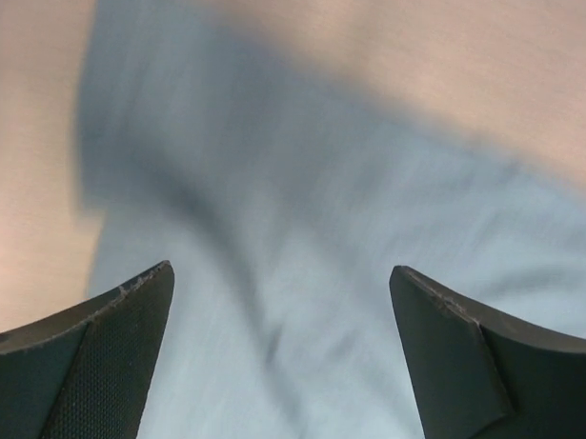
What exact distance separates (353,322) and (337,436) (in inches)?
3.96

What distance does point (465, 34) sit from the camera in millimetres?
173

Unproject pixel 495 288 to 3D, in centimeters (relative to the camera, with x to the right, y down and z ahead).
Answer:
(12.9, 4.4, 23.6)

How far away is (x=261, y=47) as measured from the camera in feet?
0.526

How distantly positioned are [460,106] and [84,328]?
0.184 metres

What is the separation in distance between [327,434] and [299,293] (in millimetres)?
123

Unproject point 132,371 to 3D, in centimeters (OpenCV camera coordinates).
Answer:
(-4.7, 4.5, 10.9)

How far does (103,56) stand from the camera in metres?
0.152

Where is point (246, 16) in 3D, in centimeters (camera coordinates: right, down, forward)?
(-1.9, -8.4, 15.5)

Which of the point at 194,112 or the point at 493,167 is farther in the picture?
the point at 493,167

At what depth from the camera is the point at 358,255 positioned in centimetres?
20.9

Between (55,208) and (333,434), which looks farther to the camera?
(333,434)

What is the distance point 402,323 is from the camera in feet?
0.448

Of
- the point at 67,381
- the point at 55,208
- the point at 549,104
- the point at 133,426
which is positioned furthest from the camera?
the point at 549,104

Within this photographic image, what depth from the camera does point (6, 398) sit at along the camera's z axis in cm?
6.0

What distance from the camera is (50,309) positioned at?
0.190 meters

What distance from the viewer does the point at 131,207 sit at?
0.177 metres

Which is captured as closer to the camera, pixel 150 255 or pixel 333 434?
pixel 150 255

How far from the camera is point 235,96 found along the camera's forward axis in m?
0.166

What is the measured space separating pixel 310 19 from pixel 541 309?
236 millimetres

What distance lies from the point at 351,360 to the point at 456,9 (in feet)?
0.660

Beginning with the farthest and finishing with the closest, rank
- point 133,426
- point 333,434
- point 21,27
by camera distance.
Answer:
point 333,434
point 21,27
point 133,426

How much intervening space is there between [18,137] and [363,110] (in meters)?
0.153
